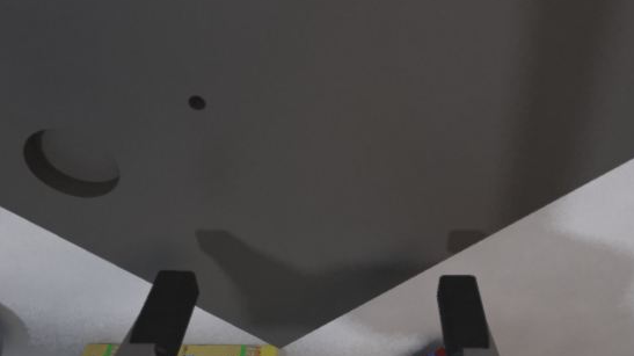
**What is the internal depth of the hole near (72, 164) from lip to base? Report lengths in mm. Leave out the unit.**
7

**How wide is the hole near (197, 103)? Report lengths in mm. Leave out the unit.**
4

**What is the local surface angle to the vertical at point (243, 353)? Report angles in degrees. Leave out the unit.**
0

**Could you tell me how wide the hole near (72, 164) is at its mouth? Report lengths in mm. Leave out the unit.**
24

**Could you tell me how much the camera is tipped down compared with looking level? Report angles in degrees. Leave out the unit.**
49

